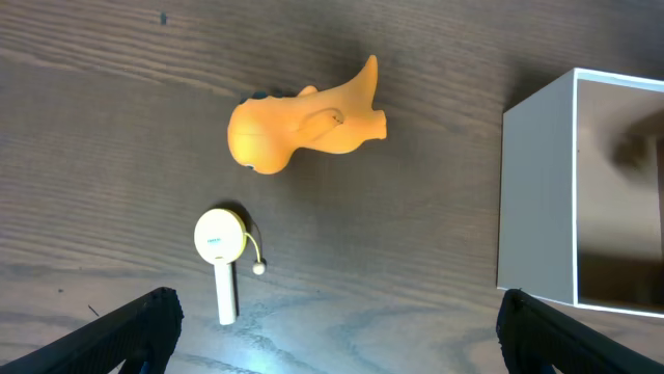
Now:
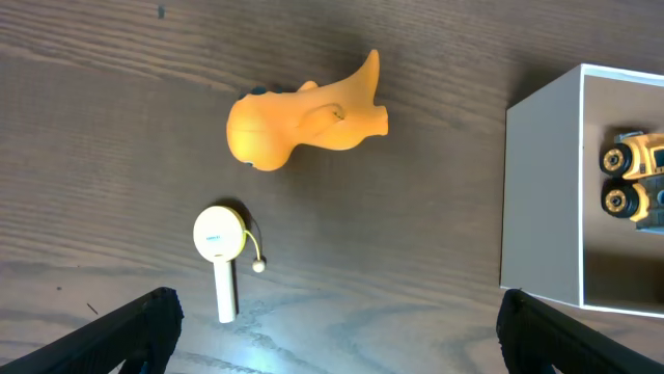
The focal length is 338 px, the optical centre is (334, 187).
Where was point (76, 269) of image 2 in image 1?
[77, 272]
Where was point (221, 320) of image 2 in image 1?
[221, 322]
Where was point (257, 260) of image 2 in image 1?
[258, 262]
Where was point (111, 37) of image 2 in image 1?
[114, 43]
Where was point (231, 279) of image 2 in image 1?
[232, 282]
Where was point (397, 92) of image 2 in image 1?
[395, 97]
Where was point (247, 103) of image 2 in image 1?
[248, 107]
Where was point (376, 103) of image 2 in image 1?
[374, 107]
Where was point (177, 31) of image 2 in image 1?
[179, 37]
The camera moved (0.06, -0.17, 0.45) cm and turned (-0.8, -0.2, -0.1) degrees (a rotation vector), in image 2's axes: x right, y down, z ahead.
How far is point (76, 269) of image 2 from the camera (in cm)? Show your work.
In image 1: (77, 272)
Lens distortion: small
Without the rotation = (77, 272) rotated by (0.8, 0.2, 0.1) degrees = (80, 266)
Shift in x = 80 - 76 = 4 px, too small to triangulate
Depth by eye ≈ 30.1 cm
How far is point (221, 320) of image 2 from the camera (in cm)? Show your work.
In image 1: (221, 322)
Lens distortion: small
Without the rotation = (221, 322) rotated by (0.8, 0.2, 0.1) degrees = (223, 316)
Shift in y = 316 - 320 = -4 px, too small to triangulate
Depth by eye ≈ 29.4 cm
